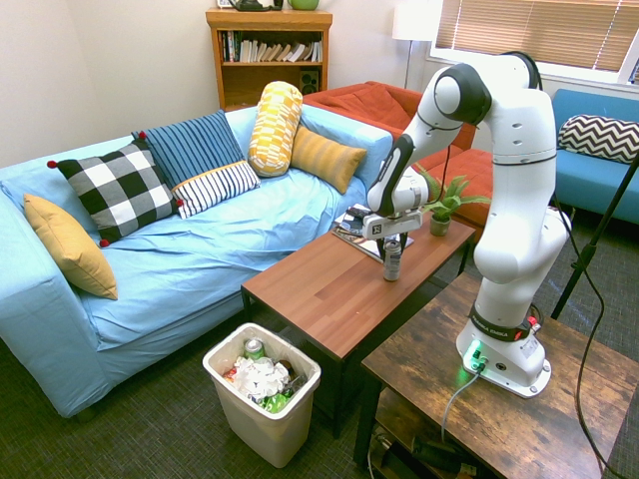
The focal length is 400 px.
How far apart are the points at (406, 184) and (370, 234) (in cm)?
22.1
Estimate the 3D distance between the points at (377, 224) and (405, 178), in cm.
18.6
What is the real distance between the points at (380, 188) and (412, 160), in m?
0.124
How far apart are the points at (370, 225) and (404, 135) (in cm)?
34.2
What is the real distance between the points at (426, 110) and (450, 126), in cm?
6.4
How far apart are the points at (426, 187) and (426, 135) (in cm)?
20.8
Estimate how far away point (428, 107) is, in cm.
87.8
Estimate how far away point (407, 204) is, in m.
1.080
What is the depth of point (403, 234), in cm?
128.8
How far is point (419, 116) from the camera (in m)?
0.915
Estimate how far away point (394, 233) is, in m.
1.266
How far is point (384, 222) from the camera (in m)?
1.235
